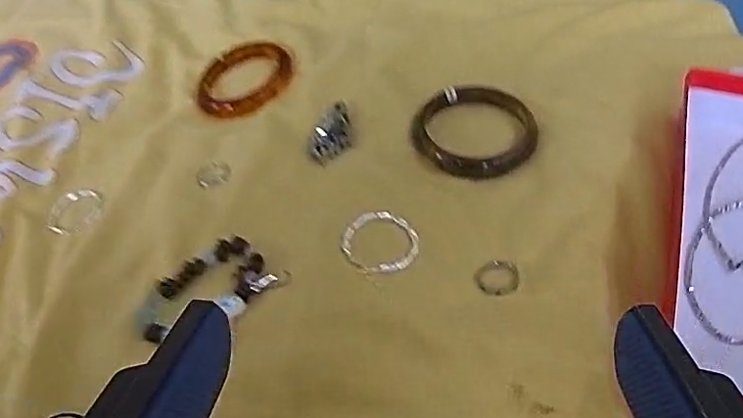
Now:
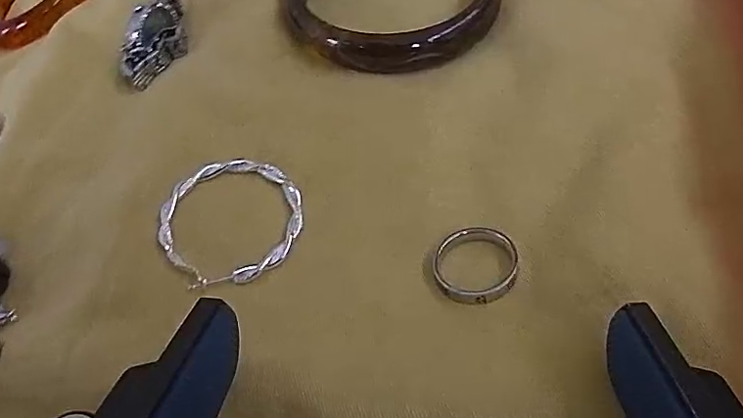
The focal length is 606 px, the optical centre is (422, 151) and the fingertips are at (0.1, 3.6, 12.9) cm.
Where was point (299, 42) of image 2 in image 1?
[420, 153]
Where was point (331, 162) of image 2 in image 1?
[434, 221]
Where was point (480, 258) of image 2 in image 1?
[502, 275]
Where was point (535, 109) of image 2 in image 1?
[542, 206]
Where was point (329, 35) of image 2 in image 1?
[438, 151]
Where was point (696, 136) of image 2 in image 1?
[618, 232]
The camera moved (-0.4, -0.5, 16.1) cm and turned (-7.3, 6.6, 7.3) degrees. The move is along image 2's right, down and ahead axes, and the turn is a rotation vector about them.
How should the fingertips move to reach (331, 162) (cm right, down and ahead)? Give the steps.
Same point in image 1: (434, 221)
Lens distortion: small
With the camera's turn undone = (434, 221) rotated by (7.3, -6.6, -7.3) degrees = (368, 146)
Disparity in x = 368 - 331 = 37 px
Pixels from centre = 368 - 422 = -54 px
Depth = (focal length · move right - pixels from centre · move ahead) / disparity = (606 · (-0.4) - (-54) · 16.1) / 37 = (-242.4 - (-869.4)) / 37 = 627 / 37 = 16.9 cm
Right of the camera = (x - centre x) · depth / focal length = (331 - 422) · 16.9 / 606 = -2.5 cm
Down from the camera = (y - centre y) · depth / focal length = (162 - 151) · 16.9 / 606 = 0.3 cm
From the fingertips = (right, down, depth) - fingertips = (-2.5, 0.3, 16.9) - (0.1, 3.6, 12.9) = (-2.6, -3.3, 4.0) cm
Between the fingers? no
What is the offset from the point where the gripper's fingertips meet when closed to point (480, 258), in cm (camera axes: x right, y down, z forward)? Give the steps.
Same point in image 1: (502, 275)
Lens distortion: too large to triangulate
Depth by eye ≈ 13.9 cm
Right of the camera = (x - centre x) · depth / focal length = (480 - 422) · 13.9 / 606 = 1.3 cm
Down from the camera = (y - centre y) · depth / focal length = (258 - 151) · 13.9 / 606 = 2.5 cm
From the fingertips = (right, down, depth) - fingertips = (1.3, 2.5, 13.9) - (0.1, 3.6, 12.9) = (1.2, -1.1, 1.0) cm
Between the fingers? maybe
